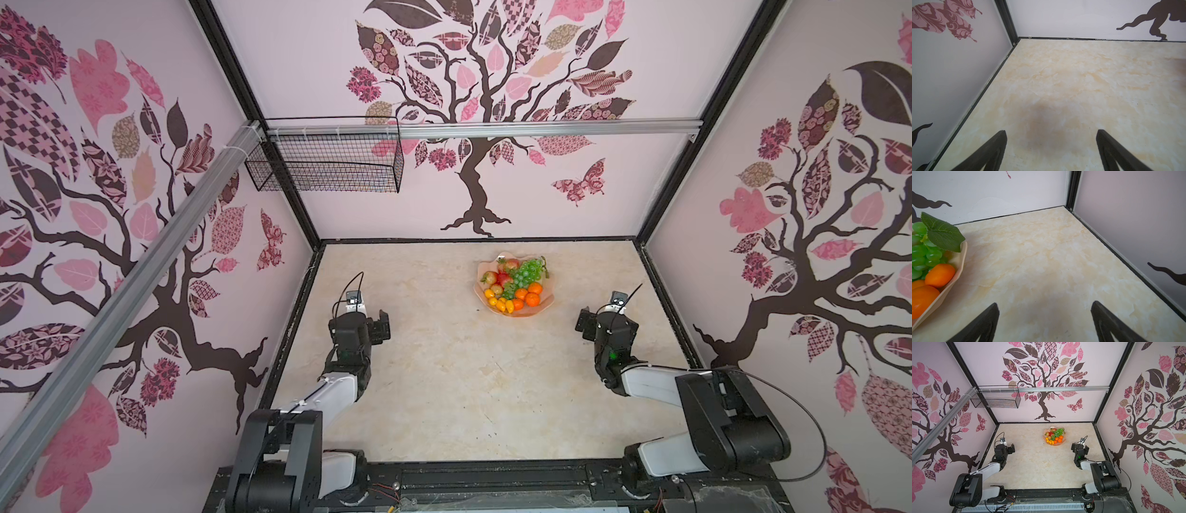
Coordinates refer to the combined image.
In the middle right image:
Measure the gap from the fingertips to the leaf @ (941, 233).
Answer:
8.5 inches.
